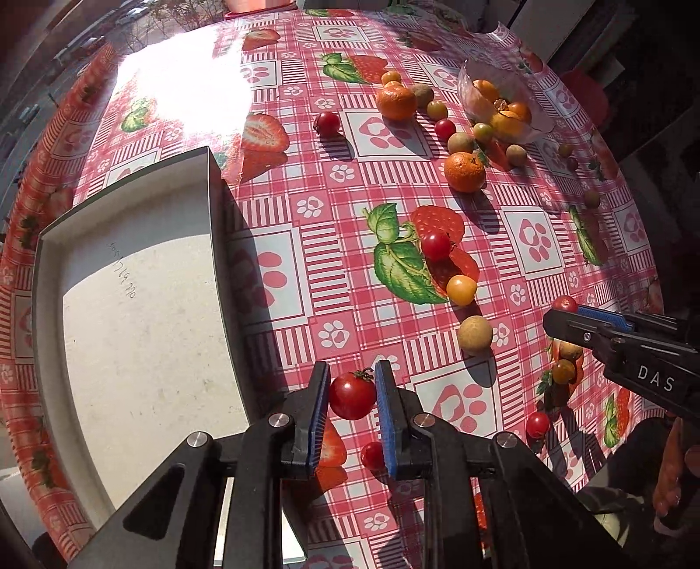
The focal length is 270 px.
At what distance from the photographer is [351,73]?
0.747 feet

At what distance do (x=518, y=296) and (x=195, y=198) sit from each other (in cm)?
27.5

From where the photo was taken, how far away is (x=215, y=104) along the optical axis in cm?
19.9

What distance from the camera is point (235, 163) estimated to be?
0.617ft

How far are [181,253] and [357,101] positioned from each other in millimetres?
215

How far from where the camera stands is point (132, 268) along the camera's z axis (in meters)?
0.156

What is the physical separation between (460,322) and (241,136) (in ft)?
0.789

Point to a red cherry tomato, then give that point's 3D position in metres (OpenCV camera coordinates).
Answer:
(352,395), at (0.000, 0.040, 0.108)

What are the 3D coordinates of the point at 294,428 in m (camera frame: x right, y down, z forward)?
(-0.018, 0.040, 0.076)

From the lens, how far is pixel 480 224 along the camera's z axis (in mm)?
208

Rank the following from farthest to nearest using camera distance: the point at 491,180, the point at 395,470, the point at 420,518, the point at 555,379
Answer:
the point at 491,180
the point at 555,379
the point at 420,518
the point at 395,470

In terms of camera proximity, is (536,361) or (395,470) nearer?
(395,470)

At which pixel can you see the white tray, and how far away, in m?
(131,315), 0.151 m

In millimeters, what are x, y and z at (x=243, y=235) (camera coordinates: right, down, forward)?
(-78, -45, 178)

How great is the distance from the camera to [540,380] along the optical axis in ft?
0.628

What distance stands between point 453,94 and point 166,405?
42.4 cm

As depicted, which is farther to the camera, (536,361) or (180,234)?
(536,361)

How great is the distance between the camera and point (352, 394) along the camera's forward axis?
0.108m

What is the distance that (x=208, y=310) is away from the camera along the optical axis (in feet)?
0.533
